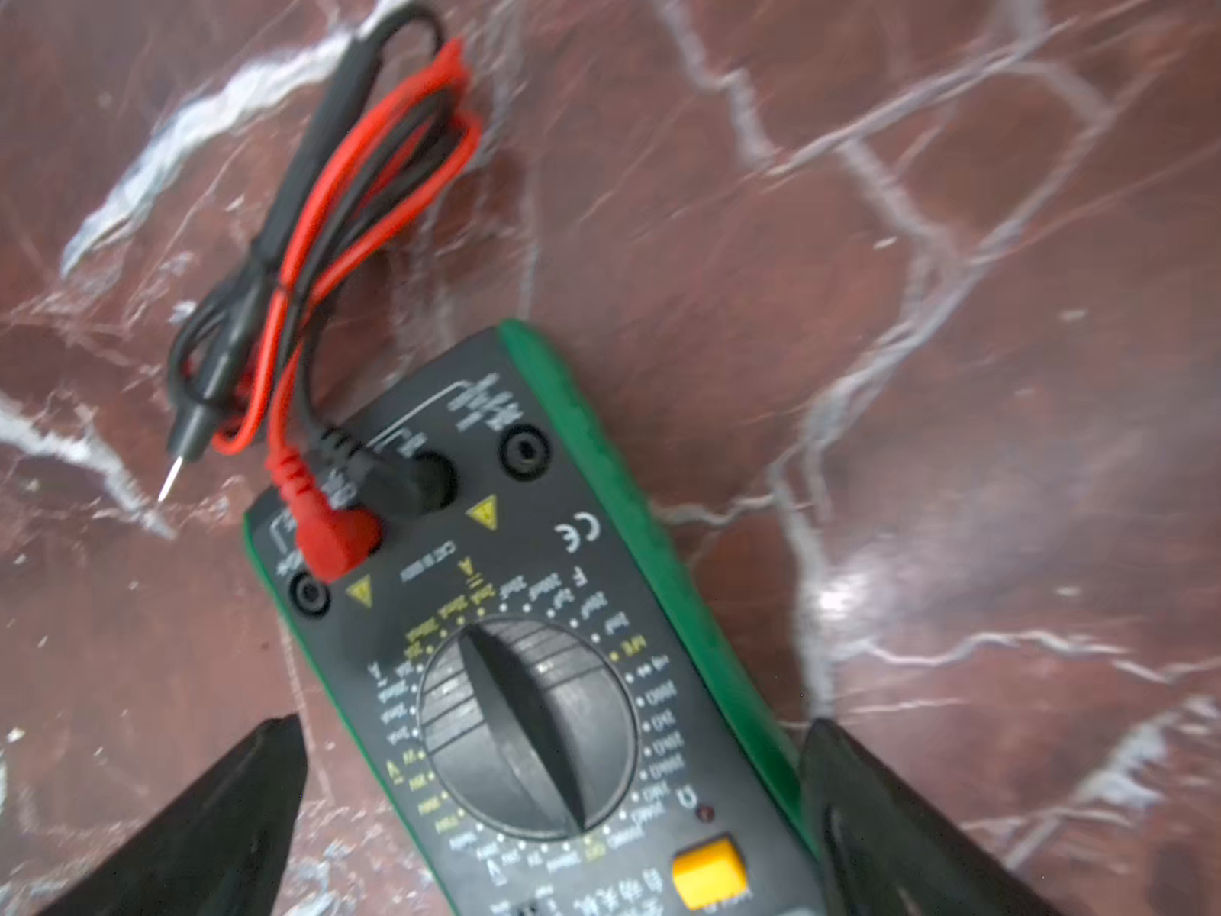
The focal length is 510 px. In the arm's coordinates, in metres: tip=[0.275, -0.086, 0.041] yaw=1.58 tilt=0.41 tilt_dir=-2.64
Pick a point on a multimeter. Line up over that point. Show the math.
Multimeter: at (537, 634)
Where the gripper would land: (547, 740)
Error right in the picture ≈ -0.002 m
Error up in the picture ≈ 0.018 m
Picture right, in the arm's axes = (cos(yaw), sin(yaw)) = (cos(1.58), sin(1.58)) = (-0.009, 1.000)
Picture up, in the arm's axes = (-sin(yaw), cos(yaw)) = (-1.000, -0.009)
Move = error right × picture right + error up × picture up = -0.002 × (-0.009, 1.000) + 0.018 × (-1.000, -0.009) = (-0.018, -0.002) m
New position = tip + move = (0.275, -0.086) + (-0.018, -0.002) = (0.257, -0.088) m
Length of the move = √((-0.018)² + (-0.002)²) = 0.018 m
Lined up to begin with (within 0.02 m)? 0.018 < 0.02, so yes
